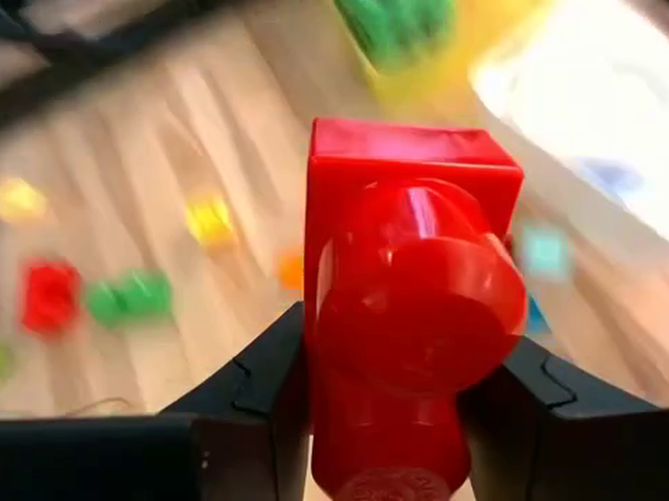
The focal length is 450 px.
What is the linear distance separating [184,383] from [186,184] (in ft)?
0.63

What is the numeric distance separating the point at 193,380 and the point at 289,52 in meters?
0.35

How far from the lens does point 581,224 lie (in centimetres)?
33.0

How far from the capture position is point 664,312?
0.32m

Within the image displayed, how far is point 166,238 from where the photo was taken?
432 mm

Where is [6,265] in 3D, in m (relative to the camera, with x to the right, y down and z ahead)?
(-0.334, 0.015, 0.462)

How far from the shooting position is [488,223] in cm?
7.5

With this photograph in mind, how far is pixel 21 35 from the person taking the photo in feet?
1.55

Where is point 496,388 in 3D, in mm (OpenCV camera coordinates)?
(26, 22, 72)

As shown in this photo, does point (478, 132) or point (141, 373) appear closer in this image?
point (478, 132)

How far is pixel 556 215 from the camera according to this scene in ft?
1.15

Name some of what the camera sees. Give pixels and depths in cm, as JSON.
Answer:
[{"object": "red brick", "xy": [407, 279], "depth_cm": 5.9}]

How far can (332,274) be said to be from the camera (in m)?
0.07

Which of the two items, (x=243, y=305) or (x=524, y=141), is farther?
(x=243, y=305)

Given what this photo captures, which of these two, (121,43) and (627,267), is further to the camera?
(121,43)

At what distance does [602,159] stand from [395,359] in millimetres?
339

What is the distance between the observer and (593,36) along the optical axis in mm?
363

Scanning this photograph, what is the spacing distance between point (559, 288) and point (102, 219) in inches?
16.75
